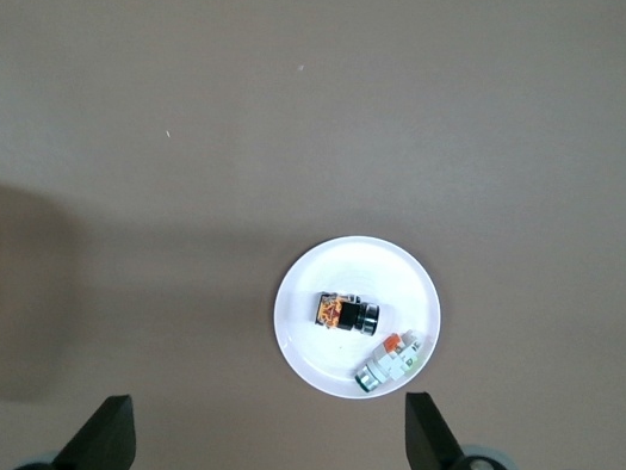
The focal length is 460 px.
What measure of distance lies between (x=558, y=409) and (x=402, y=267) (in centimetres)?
24.3

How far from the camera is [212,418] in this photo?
544mm

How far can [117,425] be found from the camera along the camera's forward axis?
135 mm

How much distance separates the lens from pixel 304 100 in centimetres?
51.3

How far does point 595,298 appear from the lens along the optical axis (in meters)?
0.522

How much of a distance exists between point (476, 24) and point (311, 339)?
394 millimetres

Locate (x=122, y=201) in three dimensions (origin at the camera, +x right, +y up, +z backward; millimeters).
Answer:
(-221, 39, -526)

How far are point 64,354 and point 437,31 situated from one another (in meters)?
0.568

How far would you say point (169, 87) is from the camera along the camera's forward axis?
0.515m

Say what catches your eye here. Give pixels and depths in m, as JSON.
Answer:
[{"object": "switch", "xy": [347, 315], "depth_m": 0.505}, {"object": "white plate", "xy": [327, 359], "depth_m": 0.536}]

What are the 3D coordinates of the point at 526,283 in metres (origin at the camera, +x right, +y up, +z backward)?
(0.239, -0.054, -0.523)

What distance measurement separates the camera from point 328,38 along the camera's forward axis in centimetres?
50.7

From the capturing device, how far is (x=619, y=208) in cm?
51.4

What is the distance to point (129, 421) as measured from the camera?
0.144 metres

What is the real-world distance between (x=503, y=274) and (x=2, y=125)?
60.0 centimetres
